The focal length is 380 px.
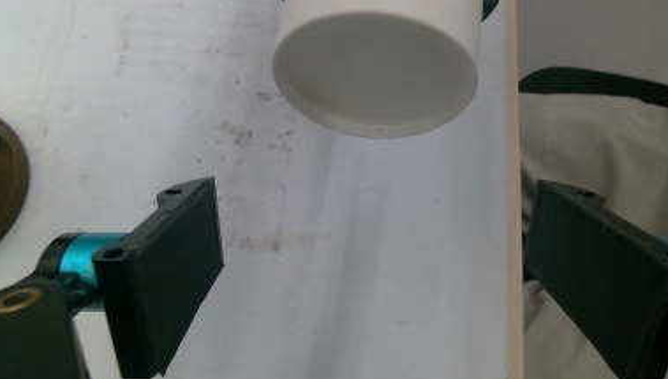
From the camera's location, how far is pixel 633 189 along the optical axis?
1.197ft

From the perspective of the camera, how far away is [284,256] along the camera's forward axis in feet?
0.74

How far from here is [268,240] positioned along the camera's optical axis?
0.23 metres

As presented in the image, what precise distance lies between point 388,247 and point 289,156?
0.08 metres

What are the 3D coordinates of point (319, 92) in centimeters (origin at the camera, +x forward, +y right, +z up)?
(13.3, -0.5, 3.4)

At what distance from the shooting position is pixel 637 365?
0.07m

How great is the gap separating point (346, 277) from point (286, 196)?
0.200ft

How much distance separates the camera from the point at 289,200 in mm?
236

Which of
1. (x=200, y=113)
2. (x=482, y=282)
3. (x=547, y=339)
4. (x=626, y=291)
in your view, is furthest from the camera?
(x=547, y=339)

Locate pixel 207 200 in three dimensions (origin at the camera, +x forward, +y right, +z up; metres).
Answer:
(0.098, -0.032, -0.003)

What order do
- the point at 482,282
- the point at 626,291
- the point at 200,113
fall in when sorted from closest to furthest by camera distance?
the point at 626,291 → the point at 482,282 → the point at 200,113

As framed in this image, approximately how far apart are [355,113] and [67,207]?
193mm

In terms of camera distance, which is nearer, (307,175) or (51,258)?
(51,258)

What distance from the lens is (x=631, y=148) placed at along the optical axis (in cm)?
36.6

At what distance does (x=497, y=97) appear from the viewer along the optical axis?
26.2 centimetres

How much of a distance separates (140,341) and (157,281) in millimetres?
11

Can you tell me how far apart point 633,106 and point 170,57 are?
432 mm

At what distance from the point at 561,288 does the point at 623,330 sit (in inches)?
0.75

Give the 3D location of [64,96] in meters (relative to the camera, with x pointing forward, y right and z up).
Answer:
(0.247, -0.174, 0.060)

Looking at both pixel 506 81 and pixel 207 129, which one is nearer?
pixel 207 129

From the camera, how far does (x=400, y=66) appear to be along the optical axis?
11.7 centimetres

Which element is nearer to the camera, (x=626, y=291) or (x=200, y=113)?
(x=626, y=291)

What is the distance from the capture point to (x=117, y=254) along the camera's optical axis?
7.0 centimetres
